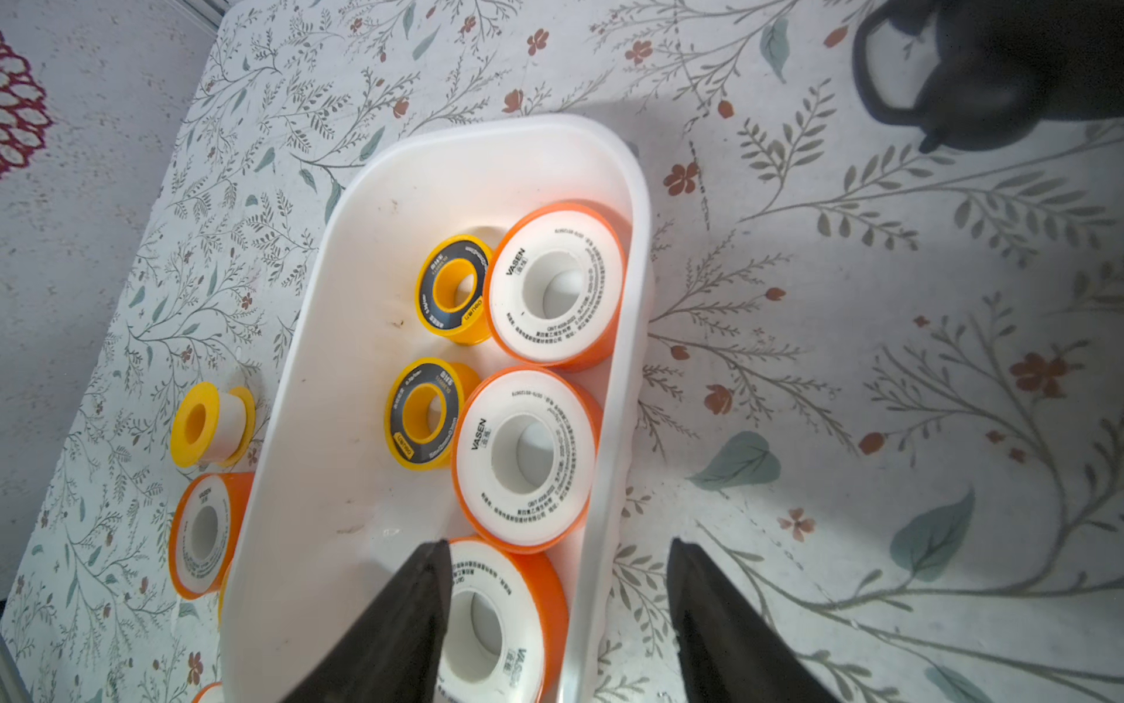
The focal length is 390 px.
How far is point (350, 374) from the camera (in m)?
0.207
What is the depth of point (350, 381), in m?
0.208
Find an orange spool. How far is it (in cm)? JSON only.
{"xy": [216, 496], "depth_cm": 26.4}
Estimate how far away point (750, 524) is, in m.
0.152
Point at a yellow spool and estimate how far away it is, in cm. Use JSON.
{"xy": [458, 259], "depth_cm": 21.8}
